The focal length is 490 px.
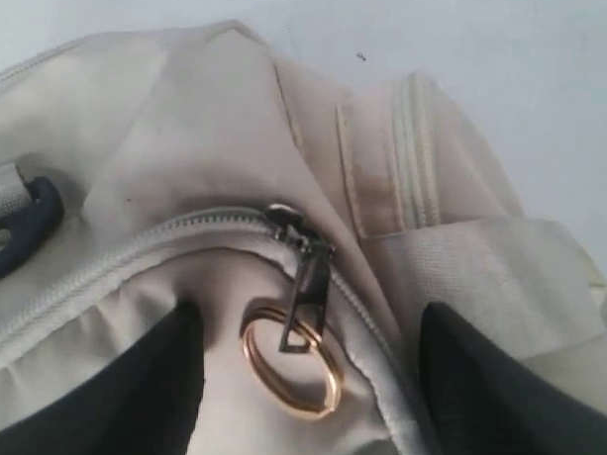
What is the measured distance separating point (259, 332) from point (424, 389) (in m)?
0.041

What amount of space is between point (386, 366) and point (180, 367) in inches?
1.77

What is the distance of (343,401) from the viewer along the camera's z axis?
11.7cm

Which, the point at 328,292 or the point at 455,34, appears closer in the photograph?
the point at 328,292

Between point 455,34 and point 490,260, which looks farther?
point 455,34

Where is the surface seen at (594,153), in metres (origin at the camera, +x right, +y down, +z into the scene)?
(0.141, -0.036, 0.238)

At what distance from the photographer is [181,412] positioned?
0.104 meters

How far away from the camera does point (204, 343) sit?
120 mm

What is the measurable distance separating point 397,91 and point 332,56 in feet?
0.556

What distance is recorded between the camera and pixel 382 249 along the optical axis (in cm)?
13.3

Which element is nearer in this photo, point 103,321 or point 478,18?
point 103,321

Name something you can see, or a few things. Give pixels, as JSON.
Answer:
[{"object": "gold ring", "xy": [291, 364]}]

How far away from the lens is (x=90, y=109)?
14.5 centimetres

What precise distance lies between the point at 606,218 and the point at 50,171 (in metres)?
0.235

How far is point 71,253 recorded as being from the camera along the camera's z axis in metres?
0.139

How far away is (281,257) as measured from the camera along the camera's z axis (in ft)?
0.370

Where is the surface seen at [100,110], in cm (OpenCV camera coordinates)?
(-6.0, -3.5, 14.4)

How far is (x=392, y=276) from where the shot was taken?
5.15 inches
